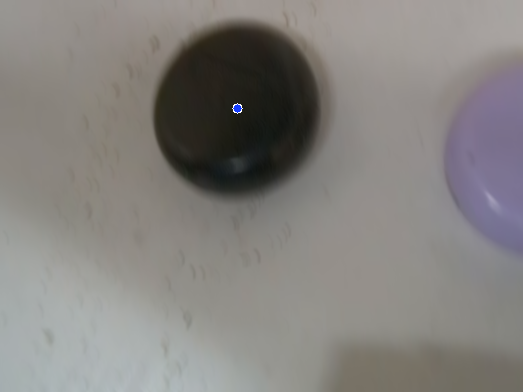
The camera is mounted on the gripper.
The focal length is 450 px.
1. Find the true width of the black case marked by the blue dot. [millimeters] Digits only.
48
